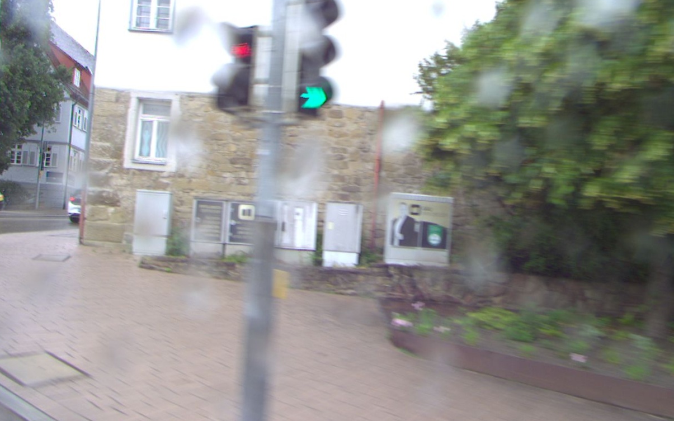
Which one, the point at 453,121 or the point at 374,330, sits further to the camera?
the point at 374,330

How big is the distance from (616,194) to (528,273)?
19.6ft

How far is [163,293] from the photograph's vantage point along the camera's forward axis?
8.63 metres

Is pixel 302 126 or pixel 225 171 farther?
pixel 225 171

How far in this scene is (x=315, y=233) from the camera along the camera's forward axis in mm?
12577

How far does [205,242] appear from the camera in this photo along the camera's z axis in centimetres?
1254

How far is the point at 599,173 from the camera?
6.03 metres

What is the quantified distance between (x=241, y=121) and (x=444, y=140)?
2899 mm

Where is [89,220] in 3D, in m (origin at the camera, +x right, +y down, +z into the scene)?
(-5.90, 0.23, 13.22)

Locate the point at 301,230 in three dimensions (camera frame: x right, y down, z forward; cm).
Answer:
(-81, 44, 1259)

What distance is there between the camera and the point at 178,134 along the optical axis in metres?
13.4

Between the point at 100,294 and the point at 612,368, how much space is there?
6.71 meters

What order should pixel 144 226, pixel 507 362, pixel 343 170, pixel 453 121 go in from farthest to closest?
pixel 343 170, pixel 144 226, pixel 453 121, pixel 507 362

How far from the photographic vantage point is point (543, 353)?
19.5ft

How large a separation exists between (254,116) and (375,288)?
7.69 m

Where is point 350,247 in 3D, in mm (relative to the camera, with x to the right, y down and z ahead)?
(318, 821, 12565)

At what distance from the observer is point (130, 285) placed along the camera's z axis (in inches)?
352

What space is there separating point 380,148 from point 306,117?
9823 mm

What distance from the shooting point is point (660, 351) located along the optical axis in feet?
19.5

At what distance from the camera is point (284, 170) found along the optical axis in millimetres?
3956

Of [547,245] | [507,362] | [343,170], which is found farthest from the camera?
[343,170]

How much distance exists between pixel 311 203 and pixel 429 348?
6.71 m
